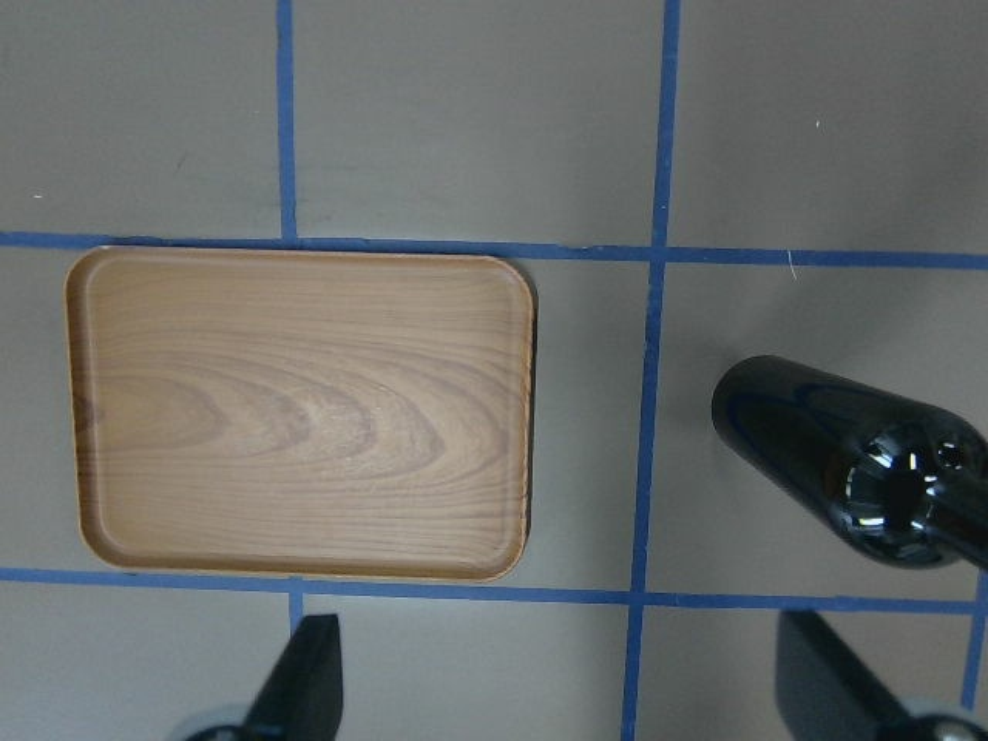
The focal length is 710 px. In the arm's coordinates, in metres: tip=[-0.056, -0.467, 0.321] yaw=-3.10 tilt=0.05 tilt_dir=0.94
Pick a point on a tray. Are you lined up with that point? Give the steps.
Tray: pixel (289, 412)
Where the gripper would land: (531, 389)
Error right in the image ~ -0.166 m
Error up in the image ~ -0.015 m
Image right, in the arm's axes = (cos(yaw), sin(yaw)) = (cos(-3.10), sin(-3.10)) = (-0.999, -0.042)
Image up, in the arm's axes = (-sin(yaw), cos(yaw)) = (0.042, -0.999)
Move = error right * image right + error up * image up = -0.166 * (-0.999, -0.042) + (-0.015) * (0.042, -0.999) = (0.165, 0.022) m
Target = tip + move = (-0.056, -0.467) + (0.165, 0.022) = (0.109, -0.445) m
Length of the move = sqrt(0.165**2 + 0.022**2) = 0.166 m
Lined up (within 0.02 m)? 0.166 >= 0.02, so no
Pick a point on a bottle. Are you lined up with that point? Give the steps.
Bottle: pixel (883, 463)
Where the gripper would land: (531, 389)
Error right in the image ~ 0.140 m
Error up in the image ~ 0.001 m
Image right, in the arm's axes = (cos(yaw), sin(yaw)) = (cos(-3.10), sin(-3.10)) = (-0.999, -0.042)
Image up, in the arm's axes = (-sin(yaw), cos(yaw)) = (0.042, -0.999)
Move = error right * image right + error up * image up = 0.140 * (-0.999, -0.042) + 0.001 * (0.042, -0.999) = (-0.140, -0.007) m
Target = tip + move = (-0.056, -0.467) + (-0.140, -0.007) = (-0.196, -0.474) m
Length of the move = sqrt((-0.140)**2 + (-0.007)**2) = 0.140 m
Lined up (within 0.02 m)? 0.140 >= 0.02, so no
